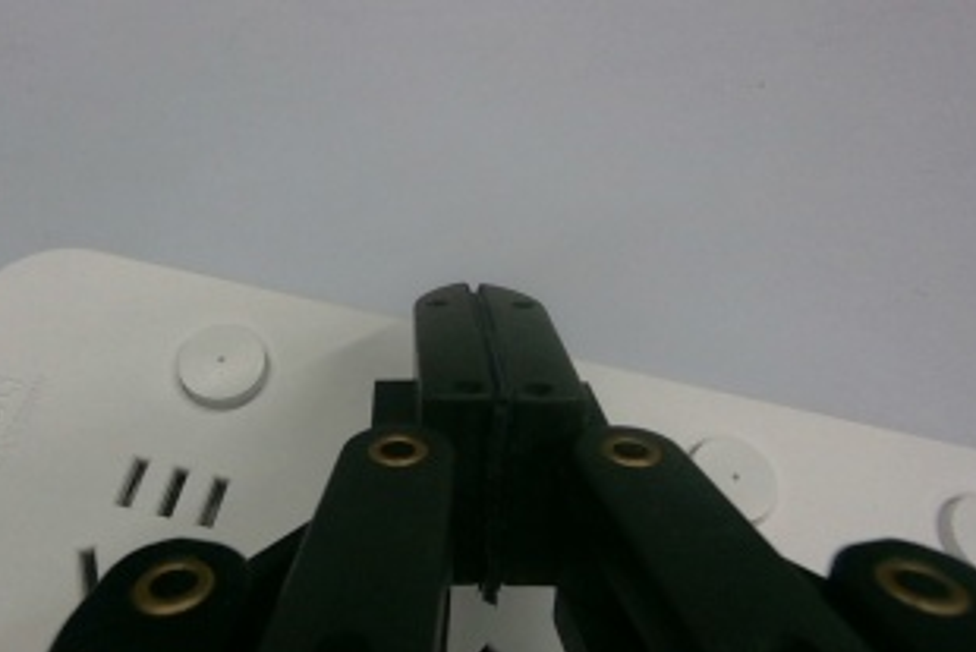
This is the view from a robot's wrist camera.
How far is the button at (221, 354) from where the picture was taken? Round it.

11 cm

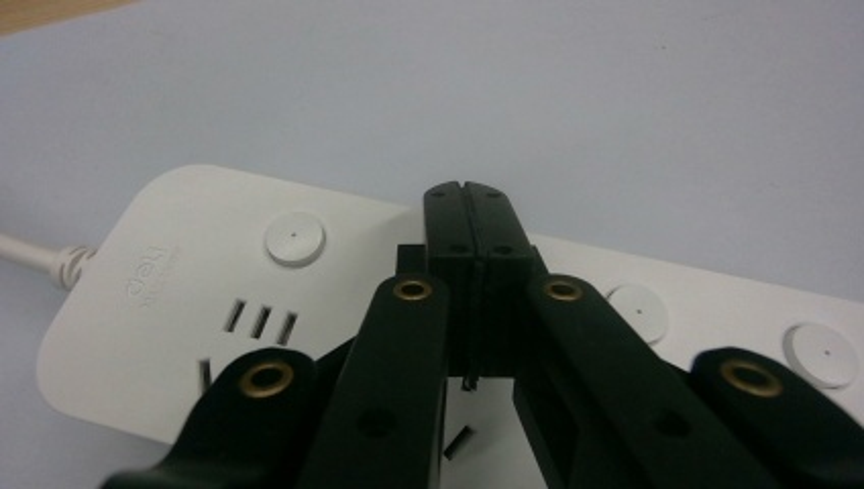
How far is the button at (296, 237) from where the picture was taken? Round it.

11 cm

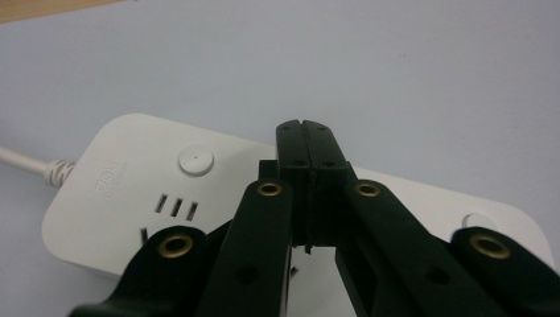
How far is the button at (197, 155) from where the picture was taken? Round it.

12 cm

